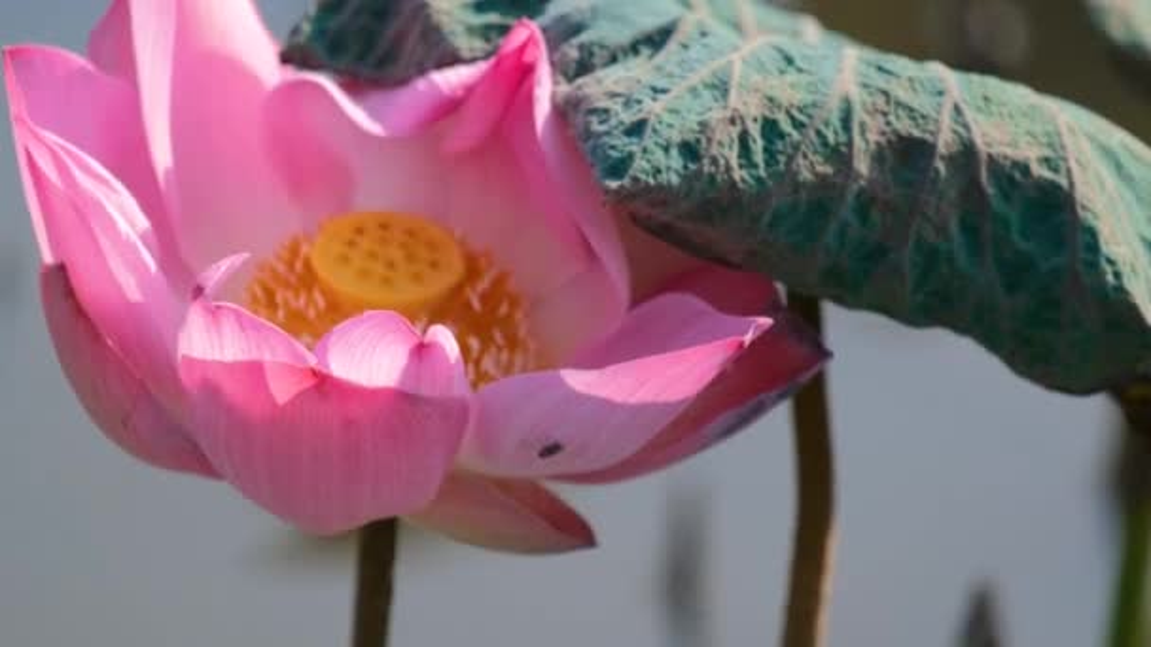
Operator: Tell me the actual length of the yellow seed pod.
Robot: approx. 3.0cm
